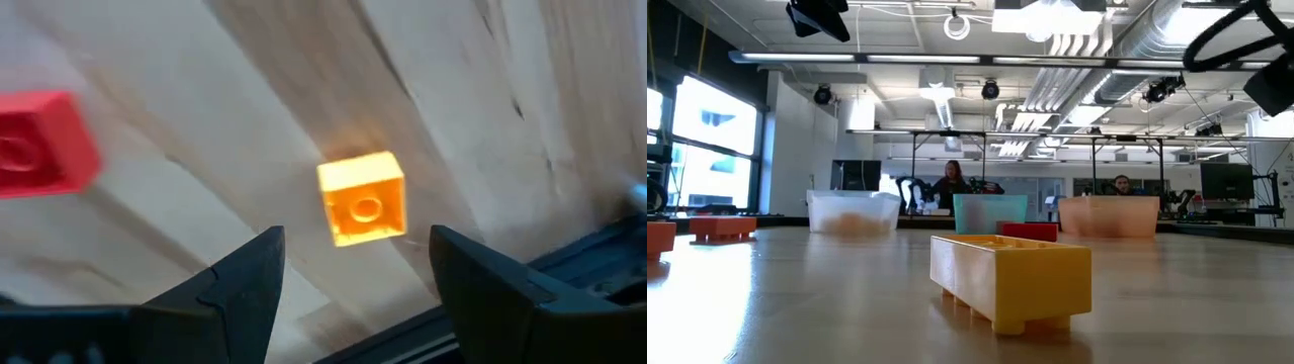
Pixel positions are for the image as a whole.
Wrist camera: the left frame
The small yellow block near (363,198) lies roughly 3 cm from the fingertips.
